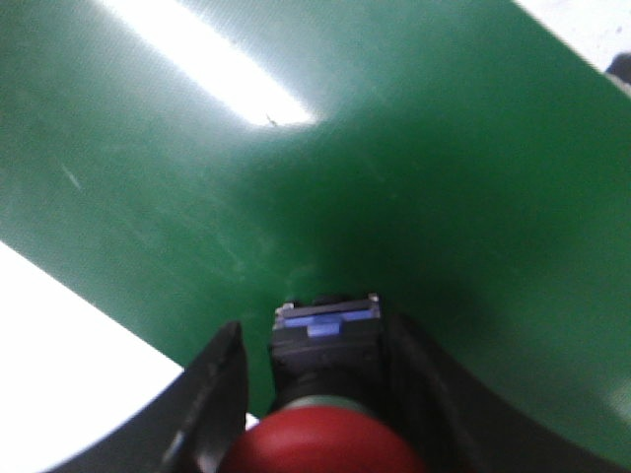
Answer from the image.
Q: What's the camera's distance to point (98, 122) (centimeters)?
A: 14.5 cm, roughly.
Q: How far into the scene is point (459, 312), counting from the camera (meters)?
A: 0.153 m or so.
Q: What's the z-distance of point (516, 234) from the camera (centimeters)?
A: That's 14.9 cm.
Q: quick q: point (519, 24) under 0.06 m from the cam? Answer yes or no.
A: No.
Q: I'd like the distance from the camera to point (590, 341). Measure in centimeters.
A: Roughly 15.4 cm.
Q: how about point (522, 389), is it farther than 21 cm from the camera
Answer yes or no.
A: No.
